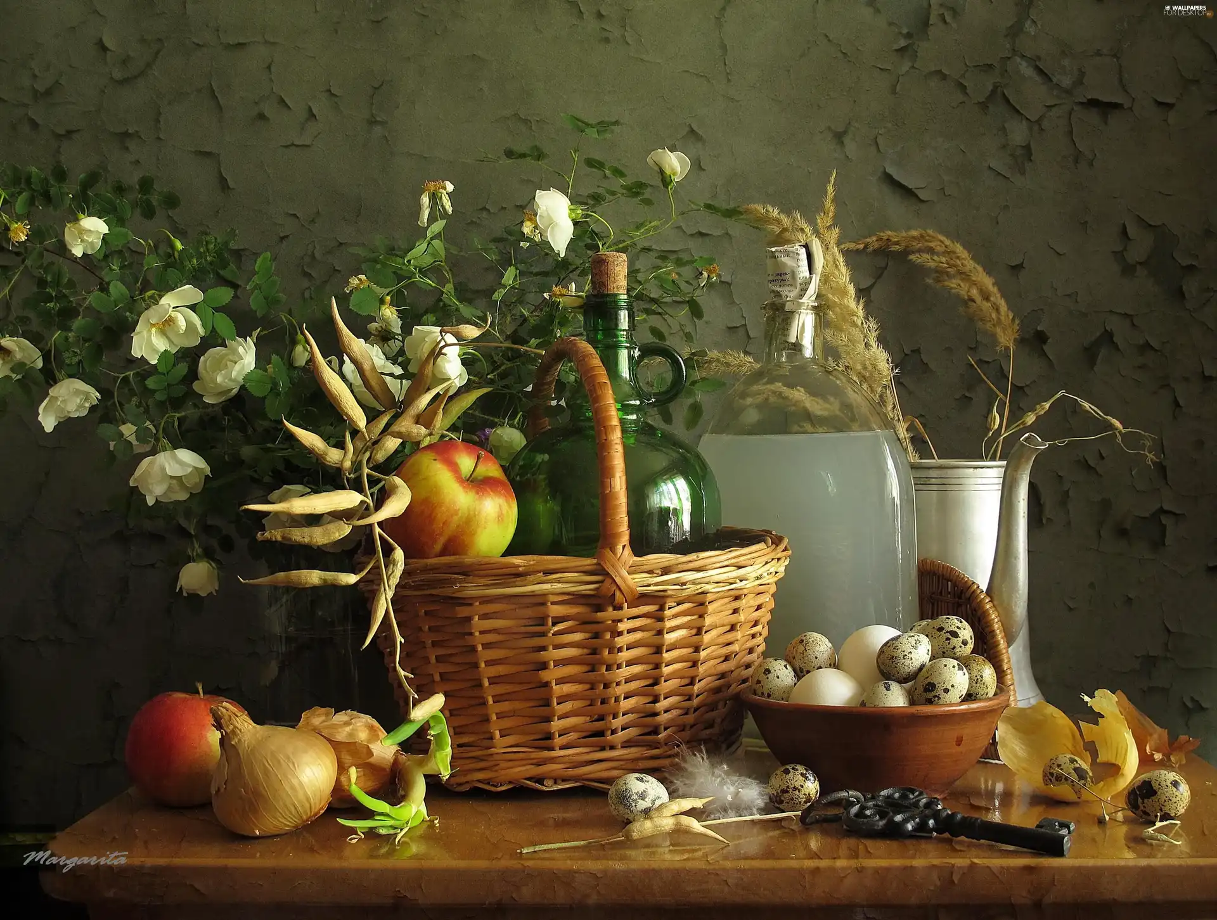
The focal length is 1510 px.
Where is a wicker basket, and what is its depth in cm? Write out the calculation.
Pixel: (585, 638)
Edge pixels: (403, 711), (786, 550)
Size in the image = √((786 - 403)² + (711 - 550)²) = 415 px
Actual size ≈ 24.1 cm
Depth = focal length · actual size / size in the image = 1510 · 24.1 / 415 = 87.7 cm
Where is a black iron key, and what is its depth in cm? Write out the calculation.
Pixel: (931, 820)
Edge pixels: (809, 806), (1070, 840)
Size in the image = √((1070 - 809)² + (840 - 806)²) = 263 px
Actual size ≈ 14.1 cm
Depth = focal length · actual size / size in the image = 1510 · 14.1 / 263 = 81.0 cm
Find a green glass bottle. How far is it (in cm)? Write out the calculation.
Pixel: (646, 449)
Edge pixels: (593, 554), (620, 252)
Size in the image = √((620 - 593)² + (554 - 252)²) = 303 px
Actual size ≈ 18.7 cm
Depth = focal length · actual size / size in the image = 1510 · 18.7 / 303 = 93.2 cm
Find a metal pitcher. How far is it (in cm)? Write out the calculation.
Pixel: (985, 536)
Edge pixels: (963, 461), (1034, 702)
Size in the image = √((1034 - 963)² + (702 - 461)²) = 251 px
Actual size ≈ 17.8 cm
Depth = focal length · actual size / size in the image = 1510 · 17.8 / 251 = 107.1 cm
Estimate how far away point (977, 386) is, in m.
1.221
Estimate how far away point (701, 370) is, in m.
1.132
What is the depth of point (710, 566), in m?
0.878
